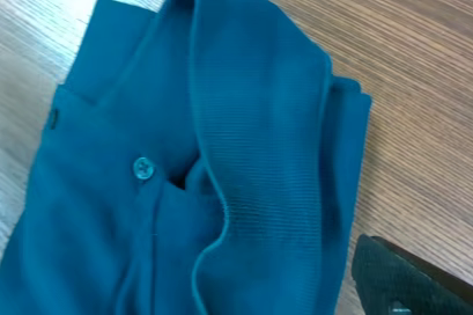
1. Estimate how far the blue fabric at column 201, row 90 sits to the left or right of the gripper tips.
Right by 9 millimeters
2. What depth does the camera see the blue fabric at?
[A] 80 millimeters [B] 168 millimeters [C] 352 millimeters [D] 739 millimeters
B
